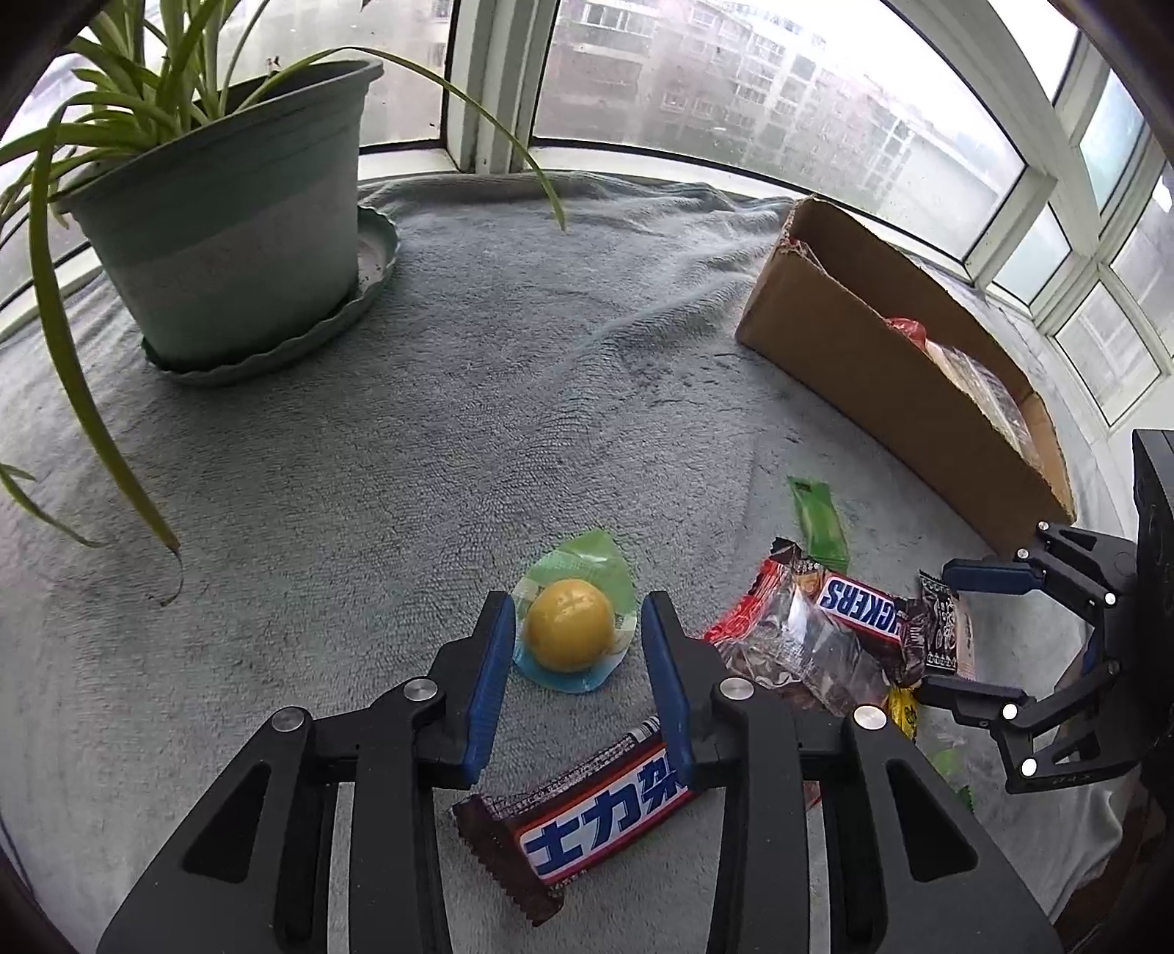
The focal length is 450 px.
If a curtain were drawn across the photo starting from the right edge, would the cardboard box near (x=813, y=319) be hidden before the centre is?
Yes.
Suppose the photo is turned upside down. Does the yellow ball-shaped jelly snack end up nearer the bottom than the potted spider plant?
No.
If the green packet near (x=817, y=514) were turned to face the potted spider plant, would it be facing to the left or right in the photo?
Left.
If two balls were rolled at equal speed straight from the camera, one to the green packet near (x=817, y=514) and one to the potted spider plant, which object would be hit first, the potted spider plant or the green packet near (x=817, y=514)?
The potted spider plant.
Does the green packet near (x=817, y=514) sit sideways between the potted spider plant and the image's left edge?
No.
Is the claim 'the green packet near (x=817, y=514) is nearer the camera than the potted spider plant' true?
No.
